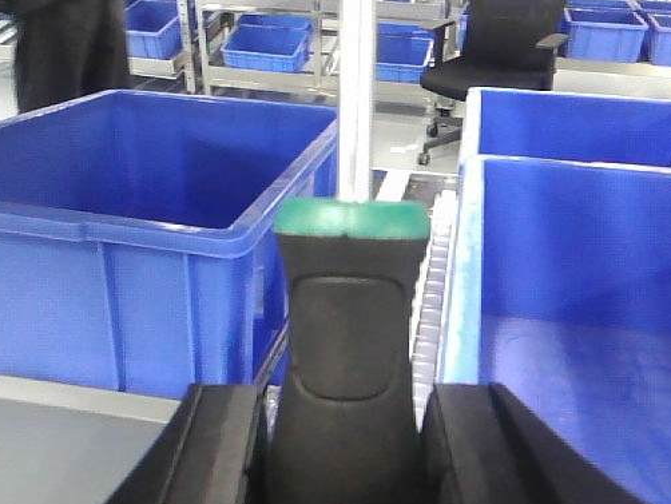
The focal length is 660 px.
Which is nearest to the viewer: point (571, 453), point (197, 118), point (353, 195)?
point (571, 453)

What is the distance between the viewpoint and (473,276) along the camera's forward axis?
0.414 m

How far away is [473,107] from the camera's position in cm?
93.2

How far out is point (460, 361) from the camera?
33.2 centimetres

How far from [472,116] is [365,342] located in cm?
82.5

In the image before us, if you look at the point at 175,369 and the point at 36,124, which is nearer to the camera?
the point at 175,369

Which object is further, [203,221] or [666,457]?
[203,221]

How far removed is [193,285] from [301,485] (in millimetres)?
402

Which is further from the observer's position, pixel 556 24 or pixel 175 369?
pixel 556 24

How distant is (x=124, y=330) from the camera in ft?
1.714

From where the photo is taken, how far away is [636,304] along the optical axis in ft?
2.177

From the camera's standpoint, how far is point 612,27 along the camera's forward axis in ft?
10.275

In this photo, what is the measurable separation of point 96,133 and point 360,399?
864mm

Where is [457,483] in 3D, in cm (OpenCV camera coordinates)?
(1.6, 3.0, 8.5)

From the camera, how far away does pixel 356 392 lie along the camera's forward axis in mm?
97

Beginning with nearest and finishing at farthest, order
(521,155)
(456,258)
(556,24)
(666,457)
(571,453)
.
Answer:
(571,453) < (456,258) < (666,457) < (521,155) < (556,24)

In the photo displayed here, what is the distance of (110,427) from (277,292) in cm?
19.4

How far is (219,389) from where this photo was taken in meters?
0.109

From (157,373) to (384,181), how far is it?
59.2 cm

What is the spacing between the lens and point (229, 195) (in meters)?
0.948

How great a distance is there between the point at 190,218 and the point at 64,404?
46.2 cm

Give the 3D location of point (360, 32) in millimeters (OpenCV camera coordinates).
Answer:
(5, -40, 120)

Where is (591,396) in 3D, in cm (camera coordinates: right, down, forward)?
(22.8, 12.9, 58.8)
